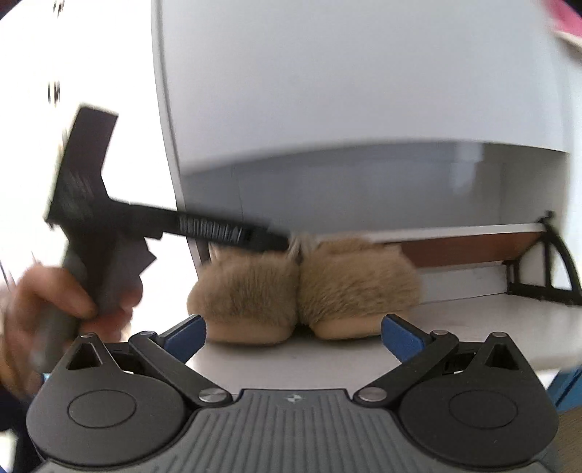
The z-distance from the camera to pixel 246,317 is 232 mm.
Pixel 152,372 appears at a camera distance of 68 mm.
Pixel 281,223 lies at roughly 453 mm from the camera.
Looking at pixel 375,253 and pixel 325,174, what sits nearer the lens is pixel 375,253.
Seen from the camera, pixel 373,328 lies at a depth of 224 mm.
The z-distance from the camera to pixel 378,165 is 398 mm.
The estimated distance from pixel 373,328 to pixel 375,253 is 68 mm.
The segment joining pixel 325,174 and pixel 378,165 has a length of 86 mm.
